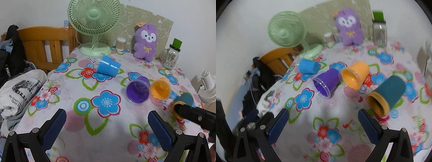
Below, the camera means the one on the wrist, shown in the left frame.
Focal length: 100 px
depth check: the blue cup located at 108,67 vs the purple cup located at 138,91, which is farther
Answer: The farther one is the blue cup.
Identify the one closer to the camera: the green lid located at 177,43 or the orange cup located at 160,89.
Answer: The orange cup is closer.
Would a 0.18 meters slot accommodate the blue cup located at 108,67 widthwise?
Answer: Yes.
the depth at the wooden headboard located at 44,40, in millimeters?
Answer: The camera is 580 millimeters from the wooden headboard located at 44,40.
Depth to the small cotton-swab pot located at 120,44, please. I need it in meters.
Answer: The depth is 0.539 meters.
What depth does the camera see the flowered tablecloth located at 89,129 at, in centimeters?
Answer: It's roughly 20.7 centimeters from the lens.
